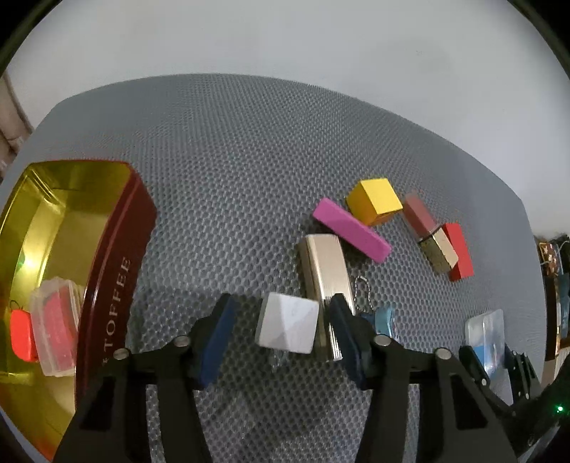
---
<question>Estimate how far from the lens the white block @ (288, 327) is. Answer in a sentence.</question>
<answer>The white block @ (288, 327) lies at roughly 105 mm from the camera.</answer>
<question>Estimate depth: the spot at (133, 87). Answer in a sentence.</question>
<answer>The estimated depth of the spot at (133, 87) from the camera is 219 mm.</answer>
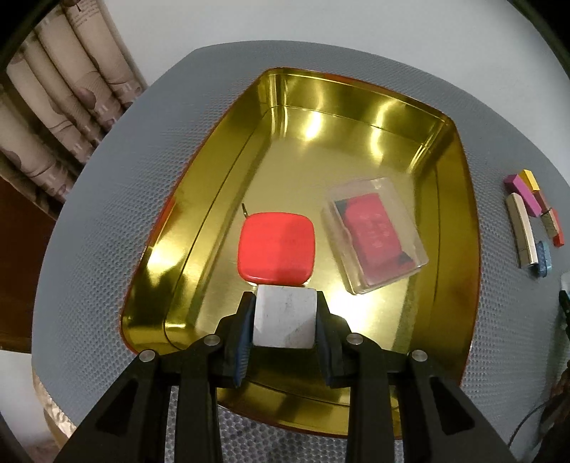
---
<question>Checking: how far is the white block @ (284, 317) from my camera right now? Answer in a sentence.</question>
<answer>The picture puts the white block @ (284, 317) at a depth of 101 mm.</answer>
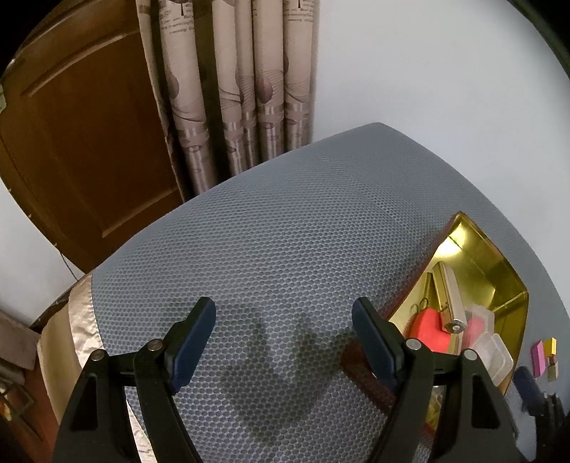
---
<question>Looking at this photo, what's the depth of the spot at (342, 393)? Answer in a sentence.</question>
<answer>Along the camera's viewing axis, the spot at (342, 393) is 151 mm out.</answer>
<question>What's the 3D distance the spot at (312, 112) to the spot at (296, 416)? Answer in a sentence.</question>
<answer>Measured point to point, the spot at (312, 112) and the spot at (296, 416) are 717 mm apart.</answer>
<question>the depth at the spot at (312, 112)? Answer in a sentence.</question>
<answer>The spot at (312, 112) is at a depth of 606 mm.</answer>
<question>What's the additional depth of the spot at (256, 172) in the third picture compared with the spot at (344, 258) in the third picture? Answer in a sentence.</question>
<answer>The camera's distance to the spot at (256, 172) in the third picture is greater than its distance to the spot at (344, 258) in the third picture by 80 mm.</answer>
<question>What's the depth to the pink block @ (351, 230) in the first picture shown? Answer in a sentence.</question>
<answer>The camera's distance to the pink block @ (351, 230) in the first picture shown comes out to 145 mm.</answer>
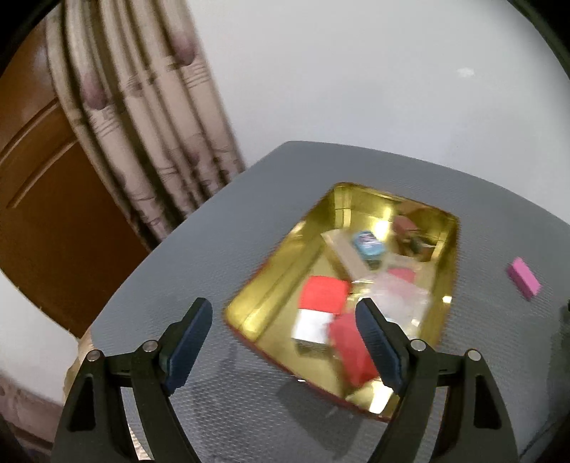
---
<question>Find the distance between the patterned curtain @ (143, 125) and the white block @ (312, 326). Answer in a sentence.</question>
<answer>From the patterned curtain @ (143, 125) to the white block @ (312, 326) it is 650 mm.</answer>
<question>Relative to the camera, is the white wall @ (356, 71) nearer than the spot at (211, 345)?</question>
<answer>No.</answer>
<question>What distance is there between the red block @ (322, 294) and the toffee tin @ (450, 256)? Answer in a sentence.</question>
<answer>The toffee tin @ (450, 256) lies at a distance from the red block @ (322, 294) of about 146 mm.</answer>
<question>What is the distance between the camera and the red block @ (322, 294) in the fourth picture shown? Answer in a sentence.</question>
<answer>The distance from the camera to the red block @ (322, 294) in the fourth picture shown is 198 mm.</answer>
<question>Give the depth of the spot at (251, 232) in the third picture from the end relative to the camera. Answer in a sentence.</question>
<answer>Looking through the camera, the spot at (251, 232) in the third picture from the end is about 120 mm away.</answer>
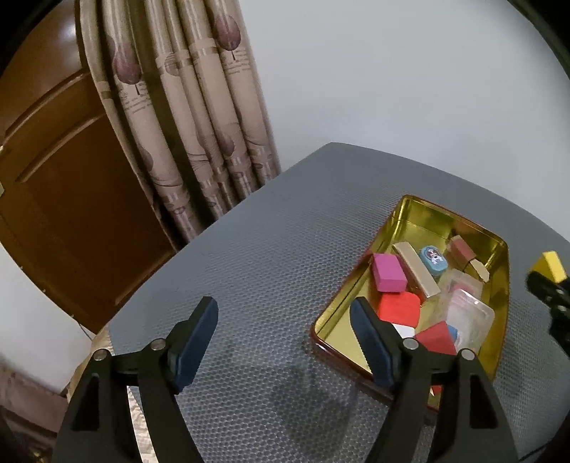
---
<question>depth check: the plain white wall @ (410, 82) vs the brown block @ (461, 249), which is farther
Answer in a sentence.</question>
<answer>Between the plain white wall @ (410, 82) and the brown block @ (461, 249), the one lying at greater depth is the plain white wall.</answer>
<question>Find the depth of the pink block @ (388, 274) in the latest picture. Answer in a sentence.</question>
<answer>The pink block @ (388, 274) in the latest picture is at a depth of 207 mm.</answer>
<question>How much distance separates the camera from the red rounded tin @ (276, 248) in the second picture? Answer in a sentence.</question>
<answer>The range from the camera to the red rounded tin @ (276, 248) in the second picture is 118 mm.</answer>
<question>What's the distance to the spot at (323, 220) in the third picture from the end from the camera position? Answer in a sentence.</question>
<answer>The spot at (323, 220) in the third picture from the end is at a depth of 256 mm.</answer>
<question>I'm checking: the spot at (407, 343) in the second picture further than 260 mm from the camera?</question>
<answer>No.</answer>
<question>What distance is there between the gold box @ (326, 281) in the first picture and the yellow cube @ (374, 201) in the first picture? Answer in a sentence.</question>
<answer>The segment joining the gold box @ (326, 281) in the first picture and the yellow cube @ (374, 201) in the first picture has a length of 72 mm.</answer>
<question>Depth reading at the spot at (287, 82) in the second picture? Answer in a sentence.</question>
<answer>From the lens, the spot at (287, 82) in the second picture is about 162 mm away.</answer>
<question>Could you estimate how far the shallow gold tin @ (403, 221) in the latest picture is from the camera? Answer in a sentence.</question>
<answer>The shallow gold tin @ (403, 221) in the latest picture lies at roughly 292 mm from the camera.</answer>
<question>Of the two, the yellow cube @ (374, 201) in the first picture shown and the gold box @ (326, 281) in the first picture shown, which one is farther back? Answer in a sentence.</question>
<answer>Comparing how far the yellow cube @ (374, 201) in the first picture shown and the gold box @ (326, 281) in the first picture shown are from the camera, the farther is the yellow cube.</answer>
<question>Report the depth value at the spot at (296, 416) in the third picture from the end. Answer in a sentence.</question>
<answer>Relative to the camera, the spot at (296, 416) in the third picture from the end sits at a depth of 138 mm.</answer>
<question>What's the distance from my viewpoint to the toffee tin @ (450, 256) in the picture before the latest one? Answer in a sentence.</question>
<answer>The camera sees the toffee tin @ (450, 256) in the picture before the latest one at a depth of 186 mm.</answer>
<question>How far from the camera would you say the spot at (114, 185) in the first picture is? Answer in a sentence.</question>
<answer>The spot at (114, 185) in the first picture lies at roughly 124 mm from the camera.</answer>
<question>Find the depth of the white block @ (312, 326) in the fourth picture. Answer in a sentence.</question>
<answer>Relative to the camera, the white block @ (312, 326) in the fourth picture sits at a depth of 173 mm.</answer>
